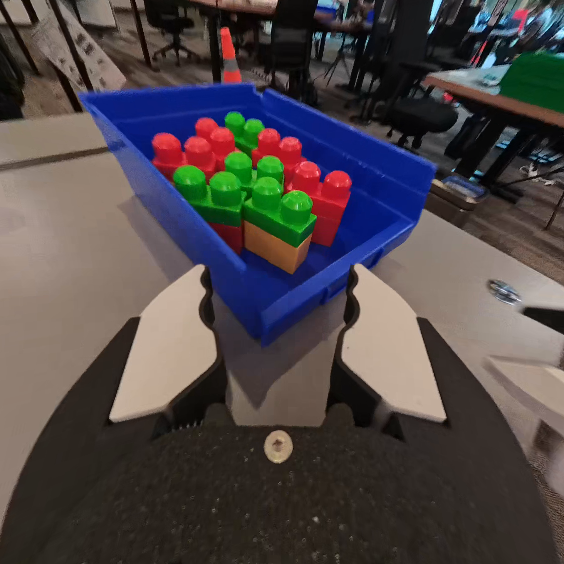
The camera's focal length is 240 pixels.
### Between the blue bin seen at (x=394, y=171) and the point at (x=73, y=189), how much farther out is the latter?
6.1 cm.

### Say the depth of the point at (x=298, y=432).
5.1 cm.

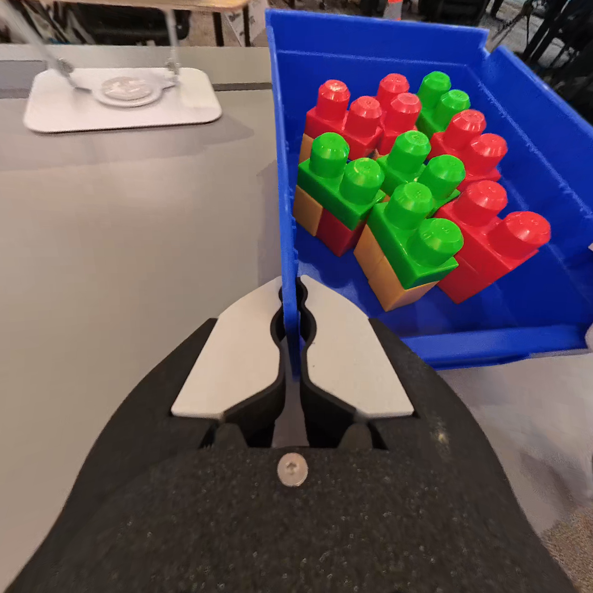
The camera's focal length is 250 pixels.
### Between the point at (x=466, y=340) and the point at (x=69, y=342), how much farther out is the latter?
3.6 cm.

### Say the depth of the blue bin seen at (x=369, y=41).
23.3 cm.

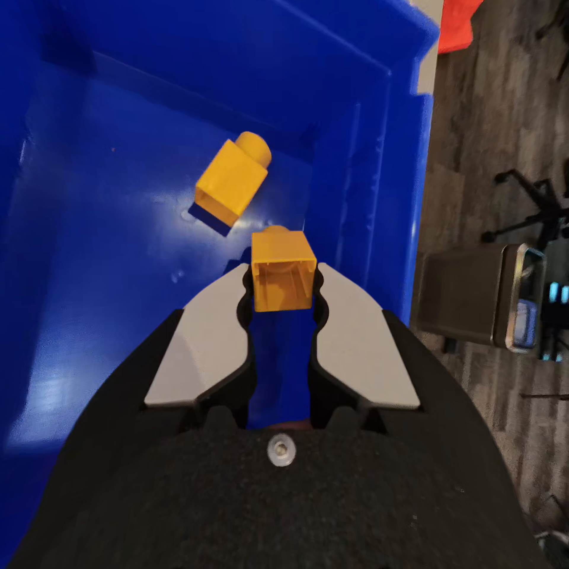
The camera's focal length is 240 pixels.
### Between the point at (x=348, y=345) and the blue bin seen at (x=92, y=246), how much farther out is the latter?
7.3 cm.

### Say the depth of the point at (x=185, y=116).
17.0 cm.

